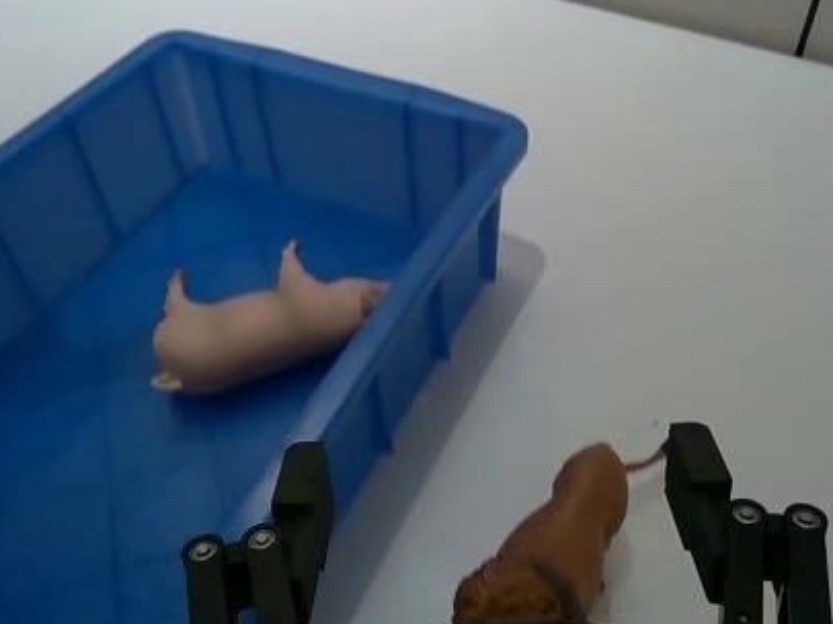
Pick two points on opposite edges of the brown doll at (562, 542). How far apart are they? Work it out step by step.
Real size ≈ 2.6 cm
Edge pixels: (530, 515), (605, 579)
Size in the image = √((605 − 530)² + (579 − 515)²) = 99 px
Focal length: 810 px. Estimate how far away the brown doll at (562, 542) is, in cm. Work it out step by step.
Depth = focal length × real size ÷ size in the image = 810 × 2.6 ÷ 99 = 21.3 cm
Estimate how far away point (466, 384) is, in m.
0.316
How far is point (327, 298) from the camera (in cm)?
30.2
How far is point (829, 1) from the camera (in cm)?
47.6
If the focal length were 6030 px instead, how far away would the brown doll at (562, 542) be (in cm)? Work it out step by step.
Depth = focal length × real size ÷ size in the image = 6030 × 2.6 ÷ 99 = 158.4 cm
